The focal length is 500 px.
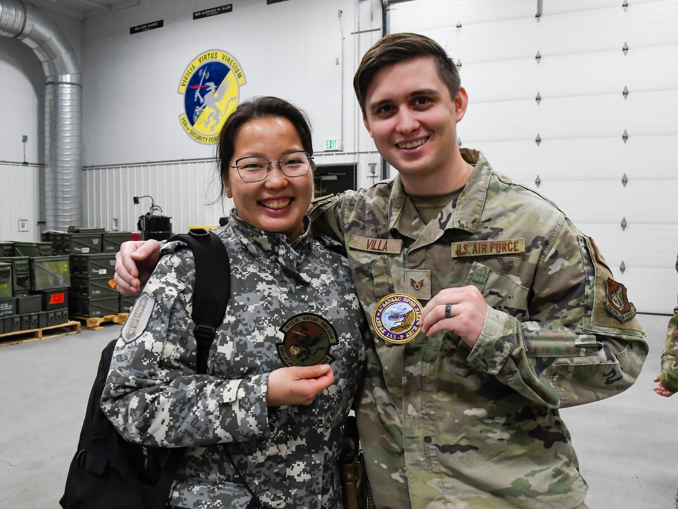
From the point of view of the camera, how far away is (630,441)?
3889mm

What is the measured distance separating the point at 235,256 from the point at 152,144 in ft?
37.7

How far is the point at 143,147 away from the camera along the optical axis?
475 inches

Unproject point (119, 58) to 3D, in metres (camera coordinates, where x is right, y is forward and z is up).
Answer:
(-5.33, 12.36, 4.75)

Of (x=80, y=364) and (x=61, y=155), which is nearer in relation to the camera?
(x=80, y=364)

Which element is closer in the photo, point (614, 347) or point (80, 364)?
point (614, 347)

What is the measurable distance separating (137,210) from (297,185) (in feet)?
38.7

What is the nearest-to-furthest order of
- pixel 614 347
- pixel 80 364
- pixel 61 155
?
pixel 614 347
pixel 80 364
pixel 61 155

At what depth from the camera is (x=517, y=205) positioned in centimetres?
142

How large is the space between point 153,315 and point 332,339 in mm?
452

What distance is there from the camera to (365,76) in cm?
150

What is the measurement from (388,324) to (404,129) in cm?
55

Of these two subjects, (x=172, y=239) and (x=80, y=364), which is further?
(x=80, y=364)

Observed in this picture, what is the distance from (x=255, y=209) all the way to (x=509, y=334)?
78 centimetres

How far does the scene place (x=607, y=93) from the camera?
24.2ft

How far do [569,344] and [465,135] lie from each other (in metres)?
7.59

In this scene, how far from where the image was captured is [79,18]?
12919 millimetres

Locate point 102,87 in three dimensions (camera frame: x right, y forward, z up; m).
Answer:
(-5.87, 12.62, 4.14)

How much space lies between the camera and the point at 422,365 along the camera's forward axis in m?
1.42

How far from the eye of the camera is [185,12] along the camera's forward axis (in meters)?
11.3

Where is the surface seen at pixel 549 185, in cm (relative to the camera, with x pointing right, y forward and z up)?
(335, 782, 109)

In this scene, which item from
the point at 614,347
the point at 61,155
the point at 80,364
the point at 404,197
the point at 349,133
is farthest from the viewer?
the point at 61,155

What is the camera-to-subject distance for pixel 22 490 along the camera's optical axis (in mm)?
3403
